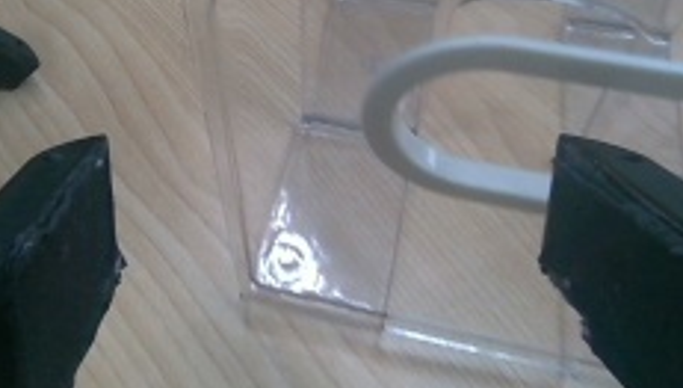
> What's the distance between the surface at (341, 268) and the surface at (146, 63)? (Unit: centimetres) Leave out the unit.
12.7
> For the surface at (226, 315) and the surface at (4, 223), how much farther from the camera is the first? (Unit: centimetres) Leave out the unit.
14.5
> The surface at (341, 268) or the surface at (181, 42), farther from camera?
surface at (181, 42)
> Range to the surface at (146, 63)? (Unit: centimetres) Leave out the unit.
27.1
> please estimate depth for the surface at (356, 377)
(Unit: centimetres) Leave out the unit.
20.6
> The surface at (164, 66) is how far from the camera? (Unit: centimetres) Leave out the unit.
27.0
